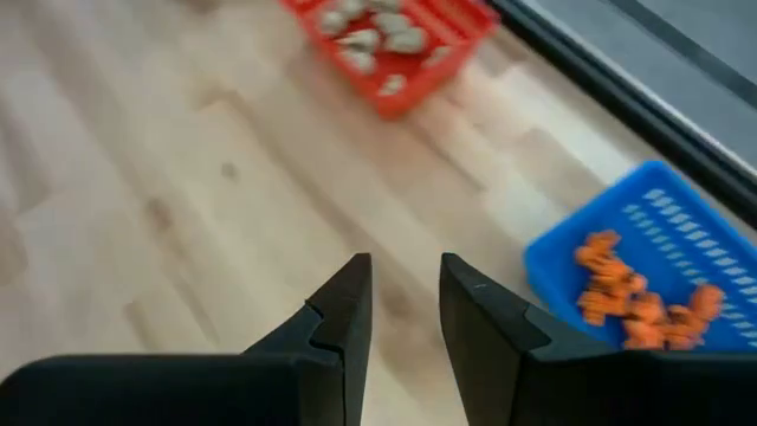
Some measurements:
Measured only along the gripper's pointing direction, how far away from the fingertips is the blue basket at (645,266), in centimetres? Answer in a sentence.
Along where the gripper points, the separation between its tips and the blue basket at (645,266) is 14.9 cm.
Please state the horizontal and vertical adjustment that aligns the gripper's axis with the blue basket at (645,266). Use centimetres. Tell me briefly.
Move 18.2 cm to the right and 7.9 cm down.
